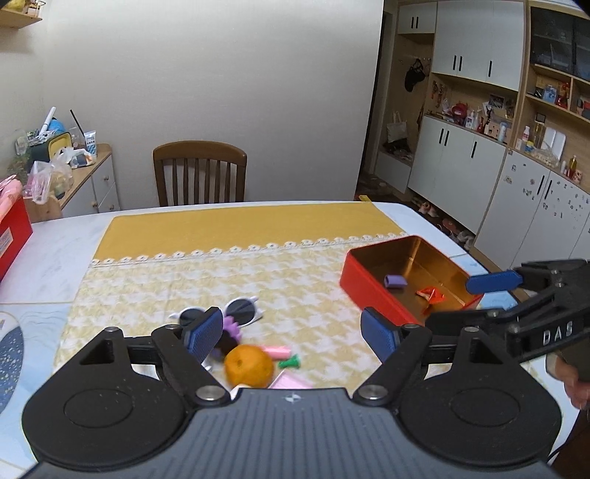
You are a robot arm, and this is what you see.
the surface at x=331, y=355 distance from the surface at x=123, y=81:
127.0 centimetres
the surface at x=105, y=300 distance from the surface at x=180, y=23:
114.7 centimetres
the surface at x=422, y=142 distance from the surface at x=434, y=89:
59.4 centimetres
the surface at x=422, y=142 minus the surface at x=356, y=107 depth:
110.2 centimetres
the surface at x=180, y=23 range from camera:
81.4 centimetres
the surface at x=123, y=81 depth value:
87.0 centimetres
